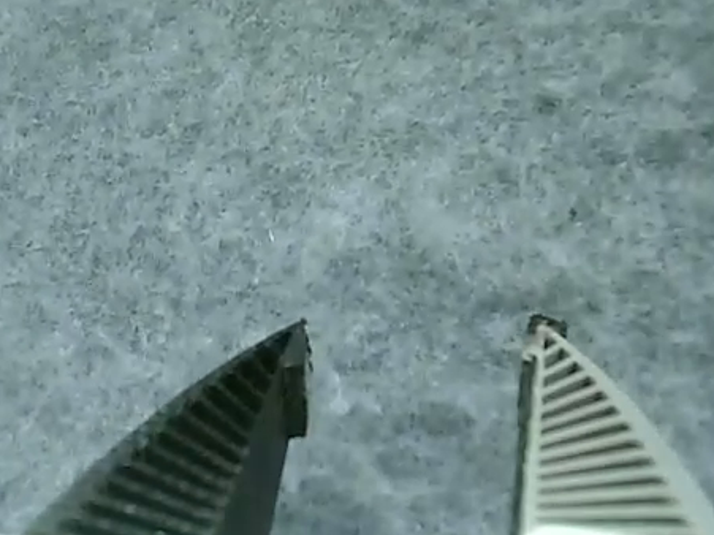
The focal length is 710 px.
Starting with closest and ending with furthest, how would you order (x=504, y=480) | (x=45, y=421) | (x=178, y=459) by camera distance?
1. (x=178, y=459)
2. (x=504, y=480)
3. (x=45, y=421)

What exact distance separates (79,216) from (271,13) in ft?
0.217

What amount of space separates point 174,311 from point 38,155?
0.057 meters

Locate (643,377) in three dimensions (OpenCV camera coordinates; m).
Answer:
(0.051, 0.020, 0.132)

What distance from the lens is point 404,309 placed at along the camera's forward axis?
0.144 metres

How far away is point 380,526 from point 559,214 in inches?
2.70

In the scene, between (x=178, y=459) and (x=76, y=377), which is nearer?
(x=178, y=459)

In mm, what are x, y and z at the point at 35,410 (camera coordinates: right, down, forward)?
(-72, 32, 160)

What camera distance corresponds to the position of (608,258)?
13.7 centimetres

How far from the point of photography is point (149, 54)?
17.1cm

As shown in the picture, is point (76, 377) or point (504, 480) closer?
point (504, 480)

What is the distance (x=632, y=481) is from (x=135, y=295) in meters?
0.110

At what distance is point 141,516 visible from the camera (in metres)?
0.086

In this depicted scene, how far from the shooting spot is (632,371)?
0.132 meters

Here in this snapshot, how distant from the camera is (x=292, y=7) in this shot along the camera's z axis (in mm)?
164

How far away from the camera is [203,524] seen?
0.087 m

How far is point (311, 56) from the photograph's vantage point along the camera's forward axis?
0.526 ft

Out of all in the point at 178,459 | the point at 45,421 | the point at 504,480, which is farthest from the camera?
the point at 45,421

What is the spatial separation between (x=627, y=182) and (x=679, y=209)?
1.0cm

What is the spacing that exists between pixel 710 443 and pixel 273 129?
0.105 meters

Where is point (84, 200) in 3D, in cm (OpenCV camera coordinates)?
(-6.5, -1.6, 16.8)

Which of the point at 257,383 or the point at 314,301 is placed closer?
the point at 257,383

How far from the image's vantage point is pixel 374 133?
0.502 feet
